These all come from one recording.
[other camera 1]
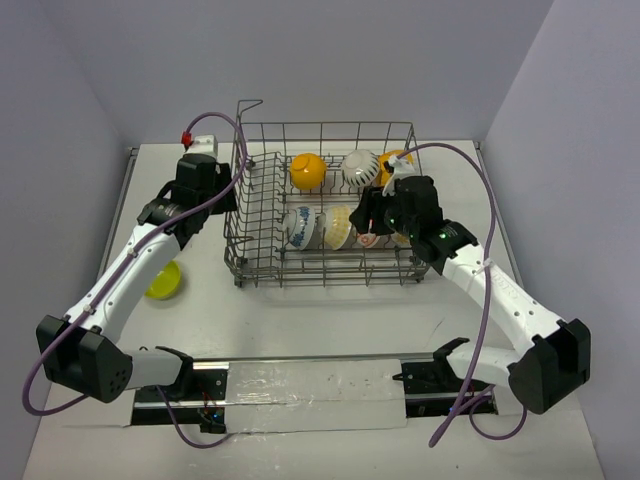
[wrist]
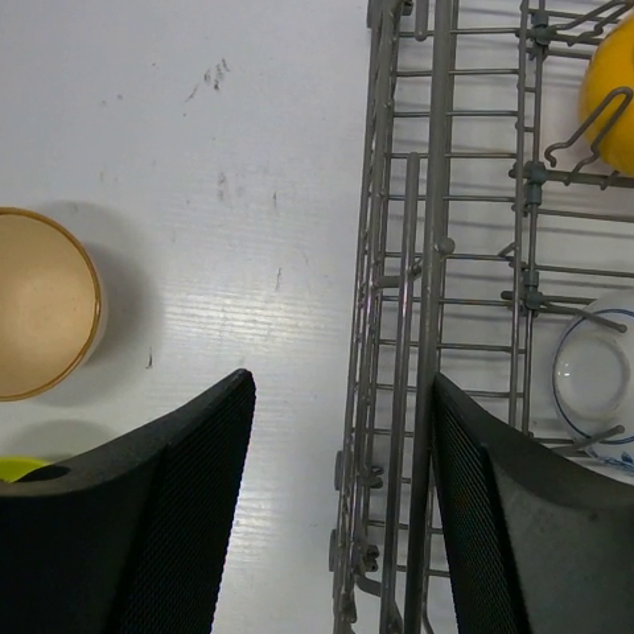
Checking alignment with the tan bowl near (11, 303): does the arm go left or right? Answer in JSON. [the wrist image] {"value": "left"}
